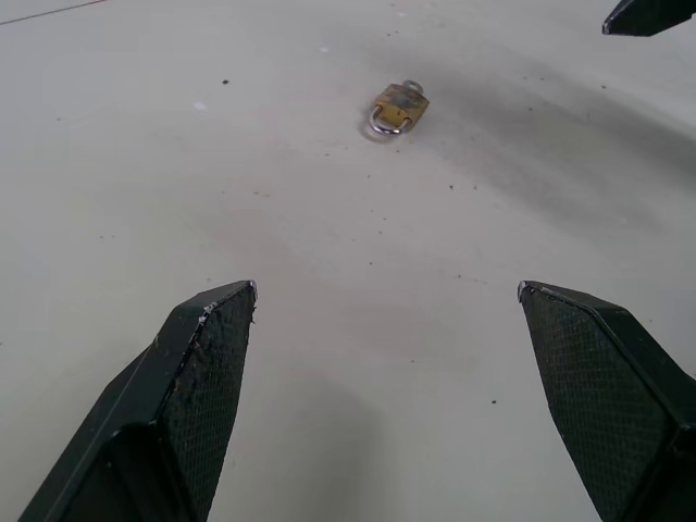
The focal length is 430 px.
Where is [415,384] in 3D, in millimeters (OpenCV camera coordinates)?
(20, 36, 129)

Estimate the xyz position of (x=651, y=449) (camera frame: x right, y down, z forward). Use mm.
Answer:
(43, 26, 60)

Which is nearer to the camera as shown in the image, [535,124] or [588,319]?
[588,319]

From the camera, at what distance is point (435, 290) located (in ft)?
0.51

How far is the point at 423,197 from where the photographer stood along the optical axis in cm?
19.0

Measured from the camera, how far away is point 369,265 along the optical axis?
15.8 centimetres

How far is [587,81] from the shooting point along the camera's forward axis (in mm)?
298

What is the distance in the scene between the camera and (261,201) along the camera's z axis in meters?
0.17

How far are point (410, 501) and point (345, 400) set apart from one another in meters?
0.03

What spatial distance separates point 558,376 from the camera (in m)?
0.08

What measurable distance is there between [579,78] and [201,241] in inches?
11.30

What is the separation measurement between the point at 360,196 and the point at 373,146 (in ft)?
0.11

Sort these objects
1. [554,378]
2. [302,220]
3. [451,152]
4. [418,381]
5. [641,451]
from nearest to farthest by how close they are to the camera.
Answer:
[641,451]
[554,378]
[418,381]
[302,220]
[451,152]

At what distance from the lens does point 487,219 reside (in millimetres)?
191

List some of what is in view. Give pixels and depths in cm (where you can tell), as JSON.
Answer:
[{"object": "brass padlock", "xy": [397, 107], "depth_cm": 21.4}, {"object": "bare off-white table", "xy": [164, 163]}]

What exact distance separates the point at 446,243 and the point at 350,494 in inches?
4.06

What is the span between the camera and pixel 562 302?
85 mm

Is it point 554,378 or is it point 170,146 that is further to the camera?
point 170,146
